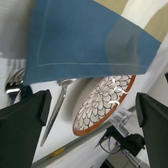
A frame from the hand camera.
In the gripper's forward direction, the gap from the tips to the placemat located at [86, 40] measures 5.0 in.
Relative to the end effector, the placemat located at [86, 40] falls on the left.
